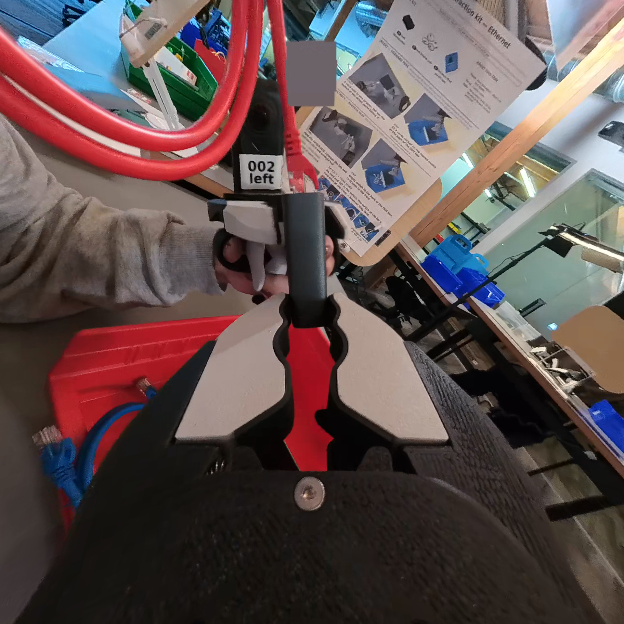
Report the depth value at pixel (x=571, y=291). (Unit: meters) 2.86 m
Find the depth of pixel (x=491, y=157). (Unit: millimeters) 2422 mm
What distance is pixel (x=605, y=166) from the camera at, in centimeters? 280 cm
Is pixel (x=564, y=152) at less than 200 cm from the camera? No
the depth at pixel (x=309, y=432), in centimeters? 39 cm
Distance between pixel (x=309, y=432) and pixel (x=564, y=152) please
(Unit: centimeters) 448 cm
